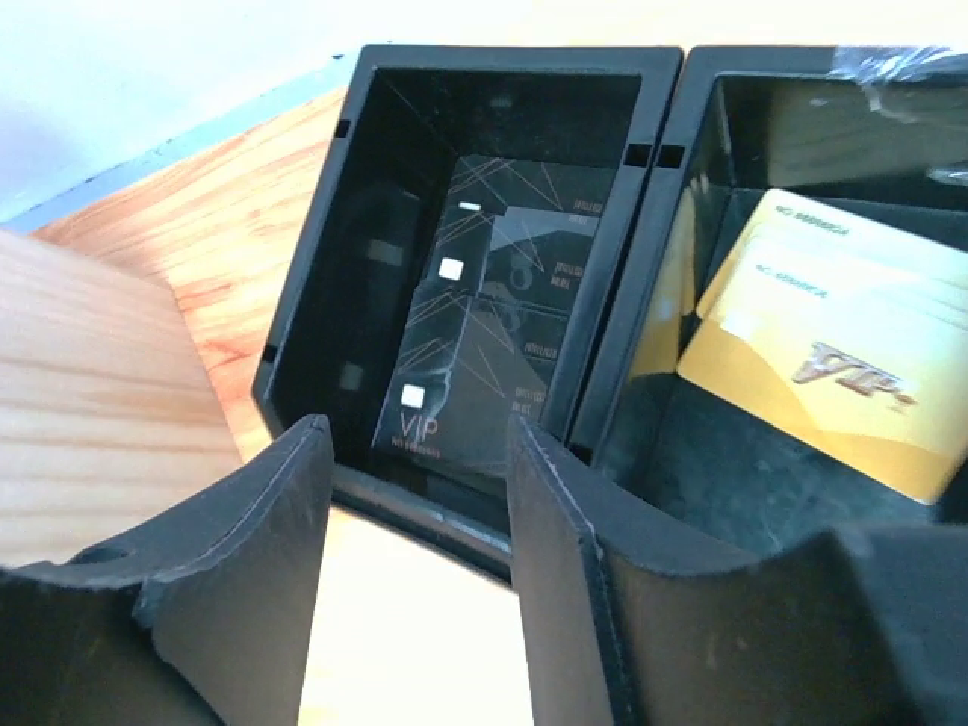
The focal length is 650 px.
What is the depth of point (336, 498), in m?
0.262
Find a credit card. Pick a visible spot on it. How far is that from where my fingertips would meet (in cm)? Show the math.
Where the fingertips would meet: at (390, 438), depth ≈ 14.9 cm
Credit card: at (870, 378), depth ≈ 21.1 cm
Forward = object depth - fingertip depth = 21.1 - 14.9 = 6.2 cm
Right of the fingertips ≈ 15.5 cm
Down from the fingertips ≈ -1.2 cm
Total distance = √(forward² + right² + down²) = √(6.2² + 15.5² + (-1.2)²) = 16.7 cm
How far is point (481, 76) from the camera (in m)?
0.230
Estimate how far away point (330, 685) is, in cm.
29.5
